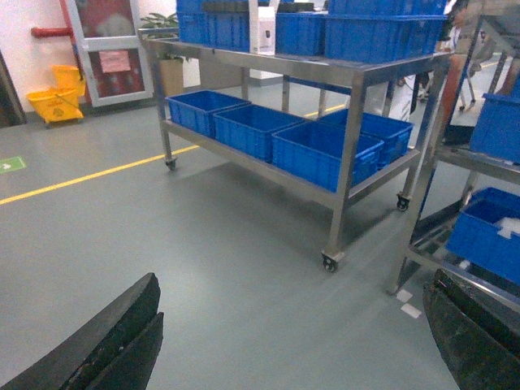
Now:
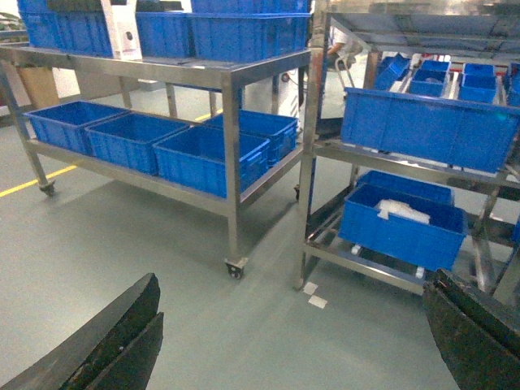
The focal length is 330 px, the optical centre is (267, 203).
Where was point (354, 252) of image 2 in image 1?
[462, 266]
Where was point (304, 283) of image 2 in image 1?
[398, 290]
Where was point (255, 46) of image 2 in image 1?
[386, 48]
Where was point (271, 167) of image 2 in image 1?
[380, 169]
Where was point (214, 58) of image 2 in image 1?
[342, 58]
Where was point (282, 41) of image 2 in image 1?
[413, 44]
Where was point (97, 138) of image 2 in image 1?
[222, 123]
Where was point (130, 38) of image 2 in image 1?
[268, 36]
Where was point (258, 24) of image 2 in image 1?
[393, 26]
